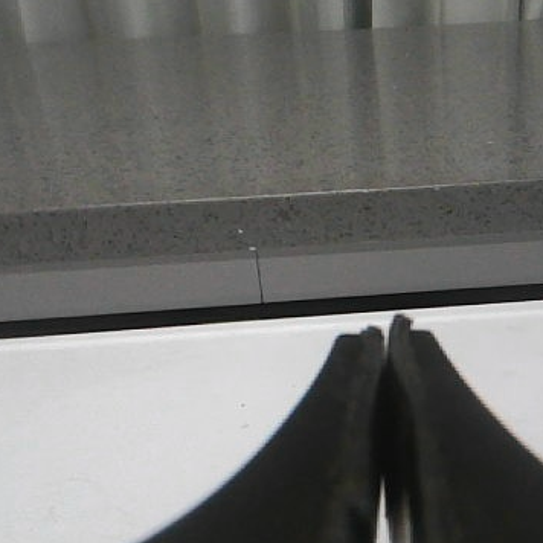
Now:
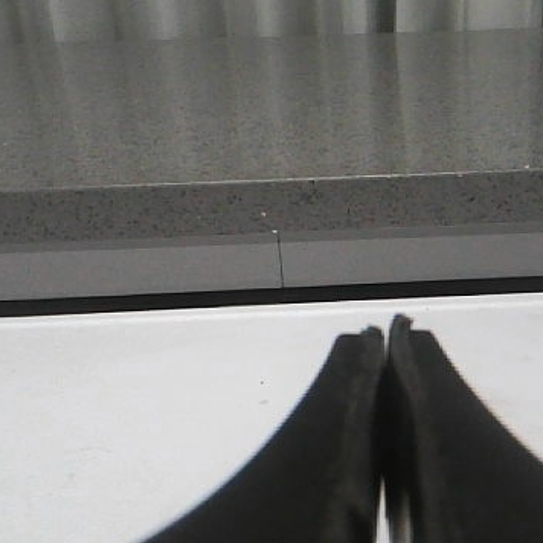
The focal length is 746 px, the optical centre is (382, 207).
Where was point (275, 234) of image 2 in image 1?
[252, 250]
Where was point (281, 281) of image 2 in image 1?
[260, 297]
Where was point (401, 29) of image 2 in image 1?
[378, 24]
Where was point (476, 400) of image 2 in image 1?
on the gripper
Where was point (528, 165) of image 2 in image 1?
[505, 176]
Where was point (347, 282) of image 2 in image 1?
[326, 296]
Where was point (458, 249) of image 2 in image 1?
[437, 260]
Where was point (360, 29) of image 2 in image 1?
[336, 25]
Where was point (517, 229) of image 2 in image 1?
[496, 240]
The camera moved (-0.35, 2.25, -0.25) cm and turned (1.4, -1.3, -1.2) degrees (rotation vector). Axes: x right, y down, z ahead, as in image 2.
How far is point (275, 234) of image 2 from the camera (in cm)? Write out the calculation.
In image 1: (252, 250)
Lens distortion: small
With the camera's turn undone = (252, 250) rotated by (-1.4, 1.3, 1.2) degrees = (268, 266)
Disparity in y = 266 - 234 = 32 px
Pixels from centre = 266 - 207 = 59 px
Depth = (focal length × move down - pixels from centre × move ahead) / disparity = (746 × 2.25 - 59 × (-0.25)) / 32 = (1678.5 - (-14.75)) / 32 = 1693.25 / 32 = 52.9 cm
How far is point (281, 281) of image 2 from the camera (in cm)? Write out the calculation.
In image 1: (260, 297)
Lens distortion: small
With the camera's turn undone = (260, 297) rotated by (-1.4, 1.3, 1.2) degrees = (275, 313)
Disparity in y = 313 - 281 = 32 px
Pixels from centre = 313 - 207 = 106 px
Depth = (focal length × move down - pixels from centre × move ahead) / disparity = (746 × 2.25 - 106 × (-0.25)) / 32 = (1678.5 - (-26.5)) / 32 = 1705 / 32 = 53.3 cm
